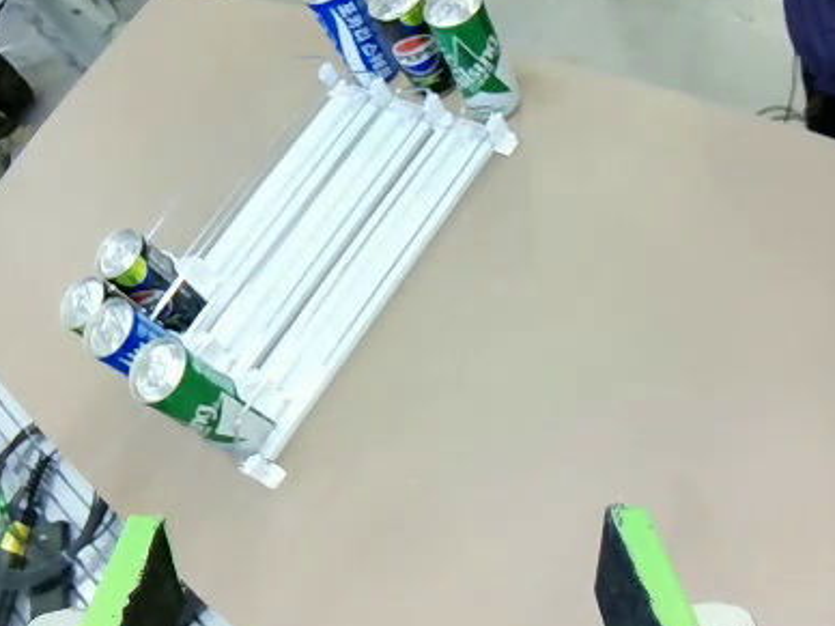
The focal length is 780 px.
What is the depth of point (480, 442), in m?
0.59
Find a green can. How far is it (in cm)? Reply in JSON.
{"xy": [173, 379], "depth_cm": 54.5}
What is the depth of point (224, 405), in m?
0.59
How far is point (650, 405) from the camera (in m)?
0.55
